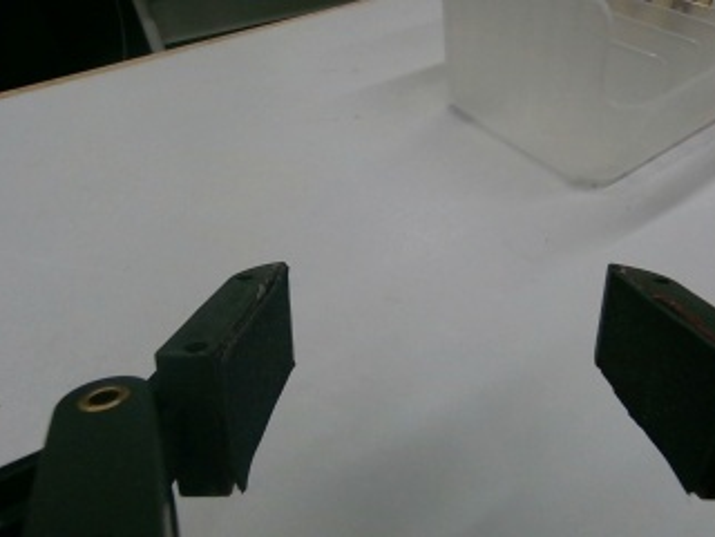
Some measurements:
how far between the spot at x=691, y=88 and the spot at x=50, y=135
In centimeters, please. Roughly is fine. -> About 38 cm
Would you say the spot at x=405, y=23 sits under 30 cm away from the camera? -> Nope
How much distance separates the camera from the spot at x=50, y=135, in centimeters? Roughly is fine. -> About 33 cm
Figure out whether the spot at x=691, y=88 or the spot at x=465, y=27 is nearer the camera. -> The spot at x=691, y=88
Is the spot at x=378, y=104 or is the spot at x=584, y=41 the farther one from the camera? -> The spot at x=378, y=104
Give me the range from the camera to the spot at x=191, y=36. In centimeters, please. Roughly is fine. -> About 160 cm
